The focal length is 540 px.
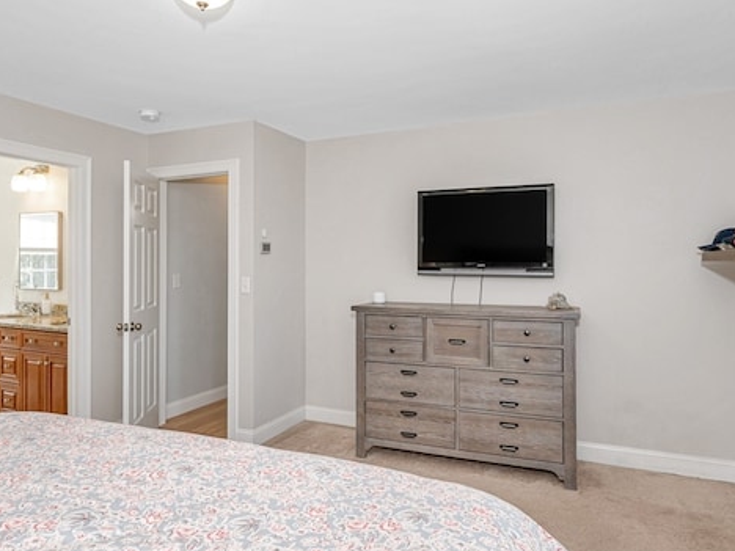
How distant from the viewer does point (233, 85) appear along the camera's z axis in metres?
3.17

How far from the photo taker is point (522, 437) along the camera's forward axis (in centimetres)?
344

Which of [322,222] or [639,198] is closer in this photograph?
[639,198]

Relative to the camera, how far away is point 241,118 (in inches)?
153

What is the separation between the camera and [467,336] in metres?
3.58

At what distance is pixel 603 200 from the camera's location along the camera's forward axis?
12.0 ft

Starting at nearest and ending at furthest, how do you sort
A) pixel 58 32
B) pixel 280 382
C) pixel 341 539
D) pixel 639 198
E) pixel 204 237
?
pixel 341 539 < pixel 58 32 < pixel 639 198 < pixel 280 382 < pixel 204 237

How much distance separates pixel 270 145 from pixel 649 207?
274 centimetres

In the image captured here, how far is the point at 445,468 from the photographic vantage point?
3.61 metres

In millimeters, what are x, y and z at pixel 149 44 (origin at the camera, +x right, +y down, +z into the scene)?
(-1065, -1130, 2561)

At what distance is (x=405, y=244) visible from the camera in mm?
4280

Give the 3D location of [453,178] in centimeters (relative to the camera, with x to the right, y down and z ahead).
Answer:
(65, -75, 409)

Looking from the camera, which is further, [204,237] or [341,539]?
[204,237]

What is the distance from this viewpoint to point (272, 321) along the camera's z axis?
4.20 meters

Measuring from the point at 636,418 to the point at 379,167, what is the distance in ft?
8.53

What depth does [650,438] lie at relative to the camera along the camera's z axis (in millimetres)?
3595

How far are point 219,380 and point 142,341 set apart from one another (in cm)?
155

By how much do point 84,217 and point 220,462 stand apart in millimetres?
2976

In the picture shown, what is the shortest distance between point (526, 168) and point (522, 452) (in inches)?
76.5

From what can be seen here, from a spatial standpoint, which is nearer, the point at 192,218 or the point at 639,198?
the point at 639,198

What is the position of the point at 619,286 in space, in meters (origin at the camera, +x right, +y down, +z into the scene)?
(1.70, 0.07, 3.64)

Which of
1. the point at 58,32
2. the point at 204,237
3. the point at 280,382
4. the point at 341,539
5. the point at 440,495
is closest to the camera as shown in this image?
the point at 341,539

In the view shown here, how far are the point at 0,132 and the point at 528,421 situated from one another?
12.4 ft
